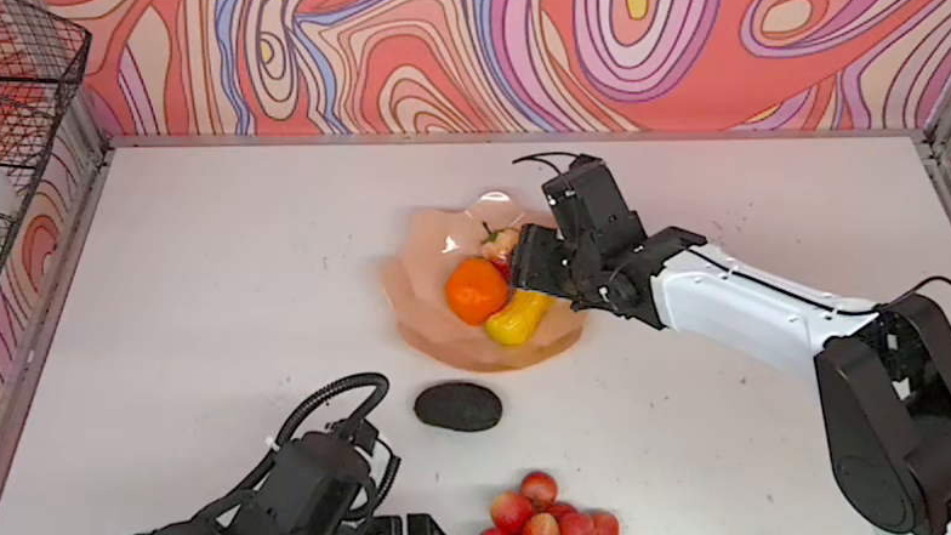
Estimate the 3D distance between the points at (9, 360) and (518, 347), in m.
0.61
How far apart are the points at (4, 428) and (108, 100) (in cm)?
45.7
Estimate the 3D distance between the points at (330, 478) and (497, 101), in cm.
72.5
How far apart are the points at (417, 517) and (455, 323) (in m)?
0.33
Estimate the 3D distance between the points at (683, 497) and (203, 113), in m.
0.81
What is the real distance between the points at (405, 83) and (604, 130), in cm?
29.3
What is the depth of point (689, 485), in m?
0.92
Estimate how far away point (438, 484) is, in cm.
92.2
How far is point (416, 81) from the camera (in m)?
1.22
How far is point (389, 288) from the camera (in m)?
1.00
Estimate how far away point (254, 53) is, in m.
1.17
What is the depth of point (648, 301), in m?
0.72
